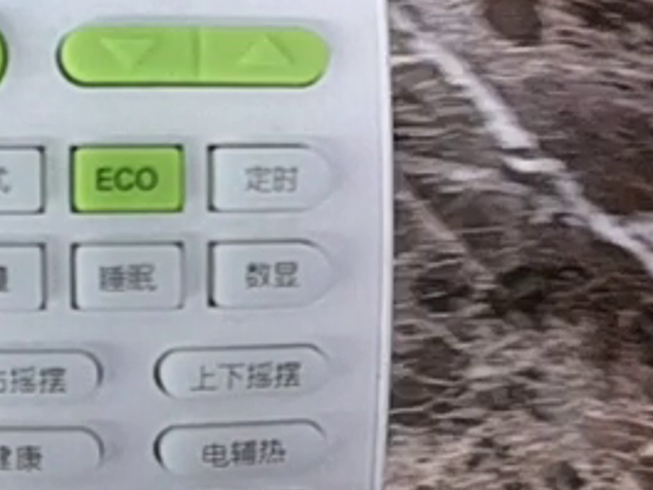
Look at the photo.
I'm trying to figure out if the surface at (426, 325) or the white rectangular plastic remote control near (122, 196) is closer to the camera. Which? the white rectangular plastic remote control near (122, 196)
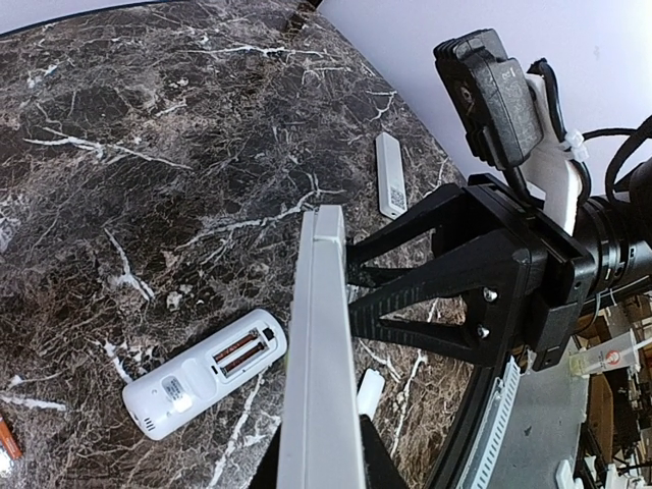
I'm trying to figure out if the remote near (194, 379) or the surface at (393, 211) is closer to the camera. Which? the remote near (194, 379)
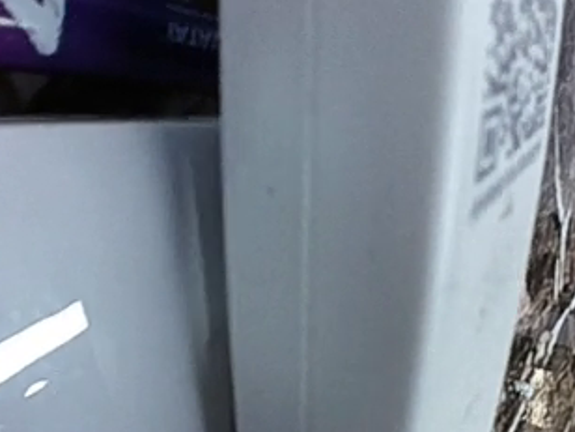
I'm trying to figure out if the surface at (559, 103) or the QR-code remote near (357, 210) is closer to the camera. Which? the QR-code remote near (357, 210)
